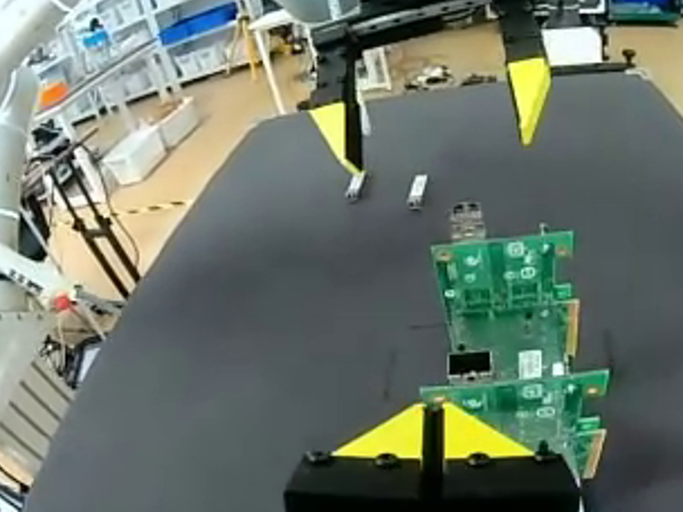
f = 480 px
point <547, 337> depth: 234 millimeters.
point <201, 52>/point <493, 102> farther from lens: Point <201, 52>.
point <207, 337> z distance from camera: 439 millimeters.
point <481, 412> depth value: 158 millimeters.
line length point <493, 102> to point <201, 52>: 4326 millimeters.
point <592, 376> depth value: 137 millimeters.
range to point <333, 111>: 245 millimeters.
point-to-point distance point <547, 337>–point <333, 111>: 167 millimeters.
